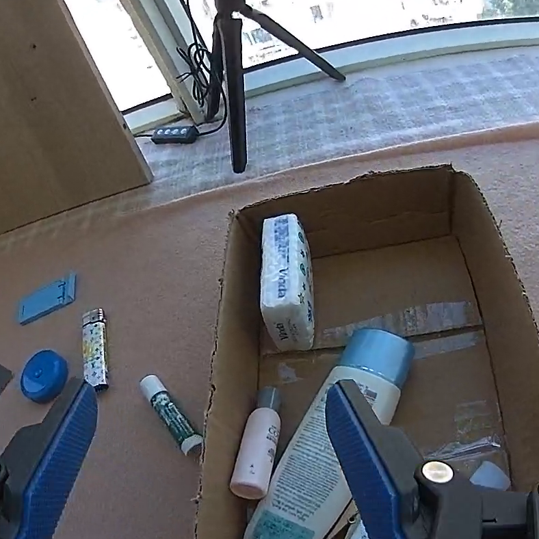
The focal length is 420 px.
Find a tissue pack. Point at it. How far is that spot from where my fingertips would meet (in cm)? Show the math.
Where the fingertips would meet: at (212, 392), depth ~ 12.9 cm
Tissue pack: at (286, 291), depth ~ 24.2 cm
Ahead = object depth - fingertip depth = 24.2 - 12.9 = 11.3 cm
Right of the fingertips ~ 4.4 cm
Down from the fingertips ~ -2.8 cm
Straight-line distance = sqrt(ahead**2 + right**2 + down**2) = sqrt(11.3**2 + 4.4**2 + (-2.8)**2) = 12.4 cm
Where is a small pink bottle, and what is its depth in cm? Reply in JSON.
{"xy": [254, 451], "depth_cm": 21.7}
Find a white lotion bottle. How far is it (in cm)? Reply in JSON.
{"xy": [306, 475], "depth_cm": 19.9}
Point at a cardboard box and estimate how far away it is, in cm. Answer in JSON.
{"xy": [515, 280], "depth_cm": 18.1}
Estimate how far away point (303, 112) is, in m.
0.461
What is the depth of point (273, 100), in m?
0.498
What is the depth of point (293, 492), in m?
0.196
